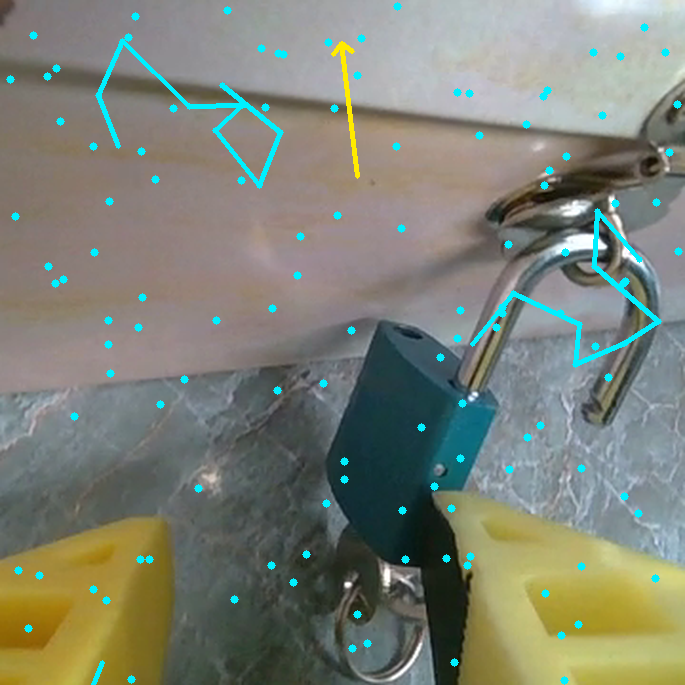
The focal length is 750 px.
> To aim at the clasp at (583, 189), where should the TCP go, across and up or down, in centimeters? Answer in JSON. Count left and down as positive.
{"left_cm": -3.1, "down_cm": -4.3}
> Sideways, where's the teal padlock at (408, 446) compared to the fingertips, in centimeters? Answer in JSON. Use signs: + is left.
{"left_cm": -1.4}
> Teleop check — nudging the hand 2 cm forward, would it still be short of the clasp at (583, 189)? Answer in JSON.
{"result": false}
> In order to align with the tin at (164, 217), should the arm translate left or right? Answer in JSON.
{"result": "left"}
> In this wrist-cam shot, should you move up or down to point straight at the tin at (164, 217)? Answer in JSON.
{"result": "up"}
